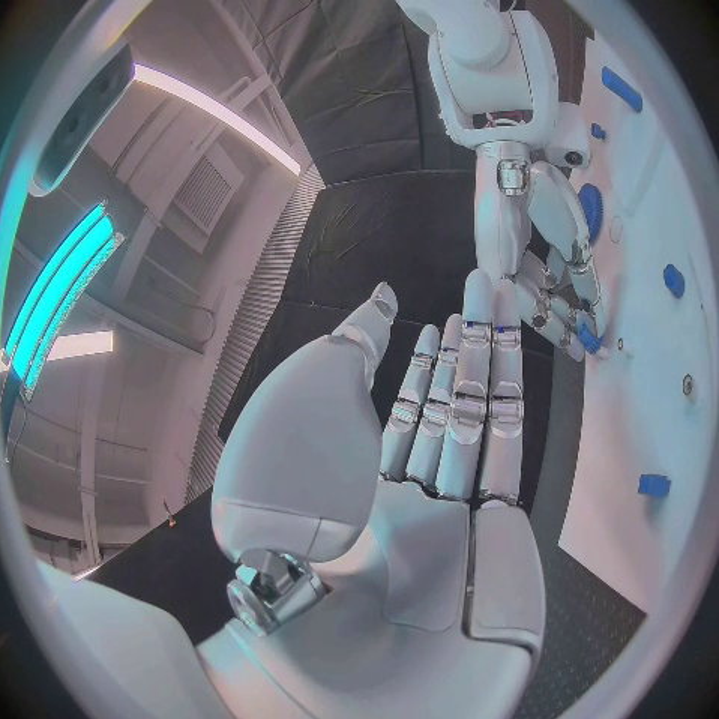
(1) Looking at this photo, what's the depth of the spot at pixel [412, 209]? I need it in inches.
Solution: That's 35.8 inches.
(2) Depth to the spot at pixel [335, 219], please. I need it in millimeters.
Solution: It's 1105 millimeters away.
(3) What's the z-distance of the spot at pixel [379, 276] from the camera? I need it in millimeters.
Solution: The camera is 875 millimeters from the spot at pixel [379, 276].
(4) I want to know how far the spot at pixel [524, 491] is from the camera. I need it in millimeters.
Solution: About 466 millimeters.
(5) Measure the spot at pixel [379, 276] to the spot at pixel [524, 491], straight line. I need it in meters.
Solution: Straight line: 0.874 meters.
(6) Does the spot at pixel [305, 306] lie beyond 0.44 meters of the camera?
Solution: yes
